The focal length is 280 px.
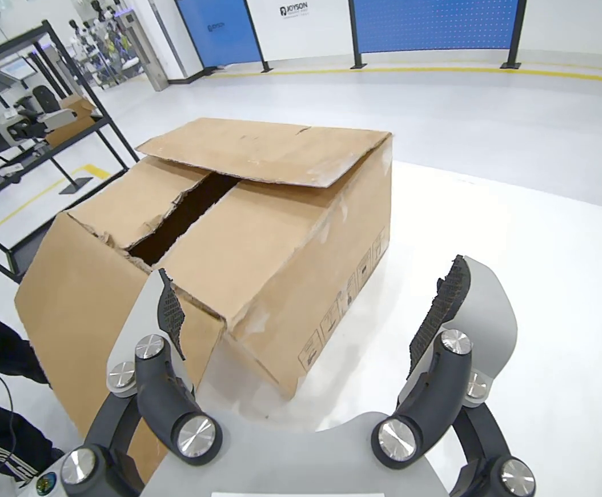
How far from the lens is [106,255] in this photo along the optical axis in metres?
0.26

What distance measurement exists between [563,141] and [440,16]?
160.4 centimetres

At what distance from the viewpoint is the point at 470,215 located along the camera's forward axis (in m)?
0.38

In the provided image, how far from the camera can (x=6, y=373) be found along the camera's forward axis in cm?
86.1

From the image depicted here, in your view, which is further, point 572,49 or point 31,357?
point 572,49

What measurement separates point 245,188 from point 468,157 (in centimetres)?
156.1

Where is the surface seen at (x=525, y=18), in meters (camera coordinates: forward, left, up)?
(1.779, -1.656, 1.706)

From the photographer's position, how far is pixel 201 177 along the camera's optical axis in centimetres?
32.4

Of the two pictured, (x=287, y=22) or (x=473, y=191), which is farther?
(x=287, y=22)

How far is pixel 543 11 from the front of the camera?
168.2 cm

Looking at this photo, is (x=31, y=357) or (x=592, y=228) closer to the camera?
(x=592, y=228)

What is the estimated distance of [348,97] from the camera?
2.30m

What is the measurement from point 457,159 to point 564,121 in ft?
2.44

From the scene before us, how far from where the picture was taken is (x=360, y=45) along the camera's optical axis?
8.846ft

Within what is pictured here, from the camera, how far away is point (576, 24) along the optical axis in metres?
1.61

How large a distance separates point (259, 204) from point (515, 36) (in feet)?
9.37

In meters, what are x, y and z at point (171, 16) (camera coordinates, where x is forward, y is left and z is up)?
(3.482, 1.739, 3.063)

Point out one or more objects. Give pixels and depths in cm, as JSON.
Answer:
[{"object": "box", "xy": [233, 244], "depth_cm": 22.5}]
